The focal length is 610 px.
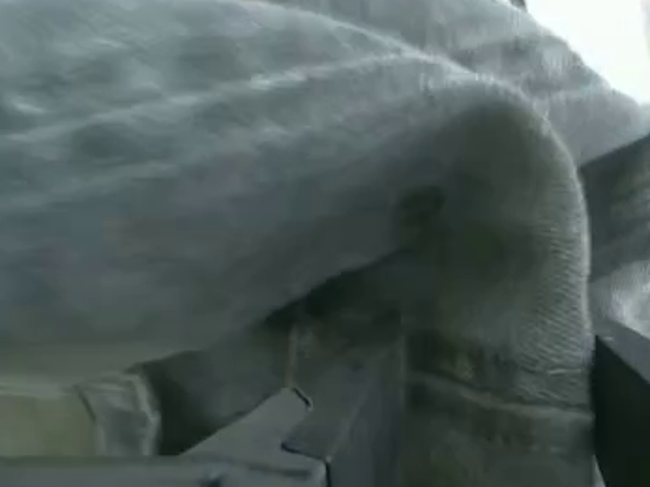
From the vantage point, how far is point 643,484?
2.91 inches

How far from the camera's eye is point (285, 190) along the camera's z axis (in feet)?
0.291

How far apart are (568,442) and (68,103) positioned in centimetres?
8.2

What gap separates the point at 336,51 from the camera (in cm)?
8.7

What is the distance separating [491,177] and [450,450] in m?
0.045

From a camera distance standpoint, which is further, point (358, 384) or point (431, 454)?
point (431, 454)

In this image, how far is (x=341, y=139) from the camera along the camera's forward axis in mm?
86

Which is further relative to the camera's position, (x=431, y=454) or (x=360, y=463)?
(x=431, y=454)

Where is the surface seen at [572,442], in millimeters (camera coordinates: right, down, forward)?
(36, 30, 86)

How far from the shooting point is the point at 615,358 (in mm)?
81

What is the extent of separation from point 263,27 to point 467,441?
0.069 meters

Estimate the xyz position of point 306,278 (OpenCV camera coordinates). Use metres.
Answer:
(-0.003, 0.006, 0.108)

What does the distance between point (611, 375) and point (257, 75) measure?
0.214ft

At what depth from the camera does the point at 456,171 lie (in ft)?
0.301

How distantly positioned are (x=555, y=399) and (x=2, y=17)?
8.8 cm

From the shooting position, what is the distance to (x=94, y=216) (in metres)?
0.085

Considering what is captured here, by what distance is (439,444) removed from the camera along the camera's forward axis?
9.9 centimetres

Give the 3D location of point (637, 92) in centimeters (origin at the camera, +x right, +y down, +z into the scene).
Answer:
(113.5, -55.0, 204.1)

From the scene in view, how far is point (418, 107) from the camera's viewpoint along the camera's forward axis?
0.085 meters
